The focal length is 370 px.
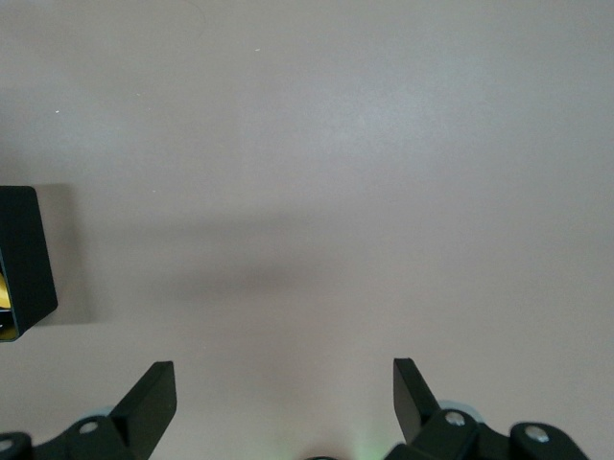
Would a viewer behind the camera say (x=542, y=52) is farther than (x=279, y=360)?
No

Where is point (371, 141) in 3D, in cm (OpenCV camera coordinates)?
(9.9, -14.4, 59.3)

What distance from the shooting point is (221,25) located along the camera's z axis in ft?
1.864

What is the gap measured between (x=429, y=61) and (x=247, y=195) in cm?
35.4

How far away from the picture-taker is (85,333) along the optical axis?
681 mm

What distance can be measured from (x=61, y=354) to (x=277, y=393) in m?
0.413

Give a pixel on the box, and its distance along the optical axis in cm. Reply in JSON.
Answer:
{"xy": [24, 259], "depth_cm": 57.2}

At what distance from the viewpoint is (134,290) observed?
66.0 centimetres

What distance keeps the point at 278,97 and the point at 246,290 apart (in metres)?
0.329

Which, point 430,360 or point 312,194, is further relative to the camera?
point 430,360

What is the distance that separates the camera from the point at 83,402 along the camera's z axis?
2.330ft

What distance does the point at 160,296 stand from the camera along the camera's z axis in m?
0.660

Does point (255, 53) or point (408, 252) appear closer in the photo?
point (255, 53)

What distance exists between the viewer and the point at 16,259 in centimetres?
55.4

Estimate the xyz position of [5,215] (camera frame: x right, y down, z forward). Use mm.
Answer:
(-444, -24, 536)

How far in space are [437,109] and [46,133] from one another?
2.100 ft

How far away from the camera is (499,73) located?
56.5 centimetres

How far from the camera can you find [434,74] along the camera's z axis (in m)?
0.569
